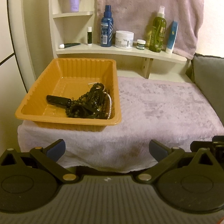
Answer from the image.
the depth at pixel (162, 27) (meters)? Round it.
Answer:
0.35 m.
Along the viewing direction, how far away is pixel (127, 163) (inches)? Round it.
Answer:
13 in.
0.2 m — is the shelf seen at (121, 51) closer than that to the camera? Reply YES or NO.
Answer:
NO.
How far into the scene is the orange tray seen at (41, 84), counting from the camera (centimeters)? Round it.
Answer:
29 cm.
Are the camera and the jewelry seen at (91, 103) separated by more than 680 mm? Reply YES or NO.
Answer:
NO.
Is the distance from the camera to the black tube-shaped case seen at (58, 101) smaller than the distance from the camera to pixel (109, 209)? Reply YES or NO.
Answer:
NO.
